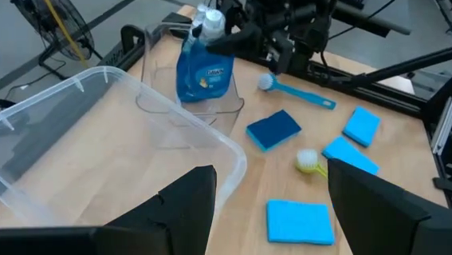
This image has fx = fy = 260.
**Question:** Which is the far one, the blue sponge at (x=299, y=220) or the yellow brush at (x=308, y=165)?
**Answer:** the yellow brush

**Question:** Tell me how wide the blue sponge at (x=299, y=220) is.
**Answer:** approximately 6.1 centimetres

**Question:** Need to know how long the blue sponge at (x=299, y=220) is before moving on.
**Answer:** approximately 10.3 centimetres

